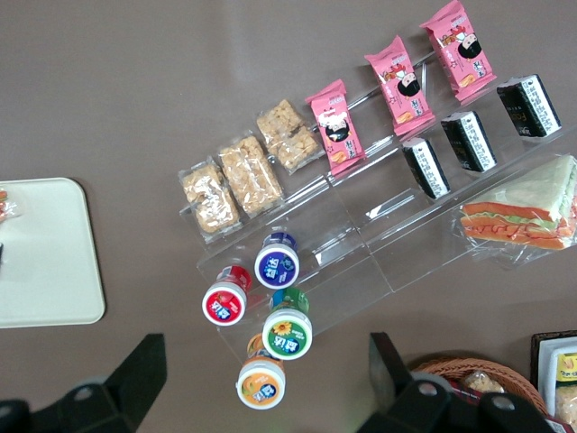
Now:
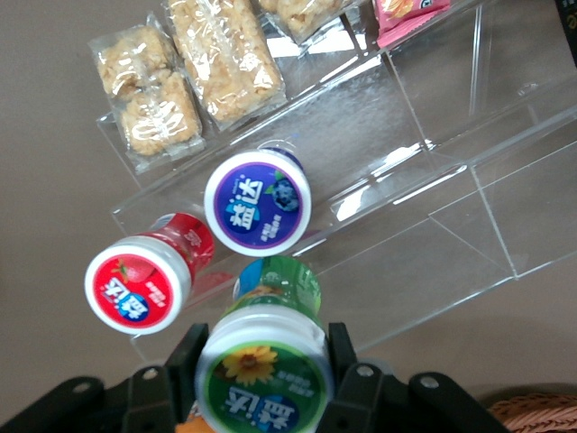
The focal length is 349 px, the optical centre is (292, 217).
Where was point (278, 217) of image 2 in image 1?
[285, 273]
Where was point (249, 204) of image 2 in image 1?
[273, 268]
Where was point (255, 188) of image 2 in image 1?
[276, 262]
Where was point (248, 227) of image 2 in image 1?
[273, 277]
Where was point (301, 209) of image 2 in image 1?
[295, 269]
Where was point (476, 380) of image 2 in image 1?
[406, 351]
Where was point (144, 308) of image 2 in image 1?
[228, 314]
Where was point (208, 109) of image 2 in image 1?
[243, 207]
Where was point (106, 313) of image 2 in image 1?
[211, 317]
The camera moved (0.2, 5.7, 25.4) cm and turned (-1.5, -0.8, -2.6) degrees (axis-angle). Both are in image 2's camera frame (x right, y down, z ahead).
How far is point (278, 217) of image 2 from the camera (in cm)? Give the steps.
Match in image 1: (285, 273)
Lens distortion: small
With the camera's turn undone = (285, 273) rotated by (1.5, 0.8, 2.6) degrees = (288, 263)
Parallax in y = 263 − 217 = 46 px
Pixels from centre = 263 − 217 = 46 px
Depth = (focal length × move down − pixels from centre × move ahead) / parallax = (349 × 5.7 − 46 × 25.4) / 46 = (1989.3 − 1168.4) / 46 = 820.9 / 46 = 17.8 cm
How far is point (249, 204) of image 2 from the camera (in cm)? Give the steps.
Match in image 1: (273, 268)
Lens distortion: small
With the camera's turn undone = (273, 268) rotated by (1.5, 0.8, 2.6) degrees = (276, 258)
Parallax in y = 258 − 204 = 54 px
Pixels from centre = 258 − 217 = 41 px
Depth = (focal length × move down − pixels from centre × move ahead) / parallax = (349 × 5.7 − 41 × 25.4) / 54 = (1989.3 − 1041.4) / 54 = 947.9 / 54 = 17.6 cm
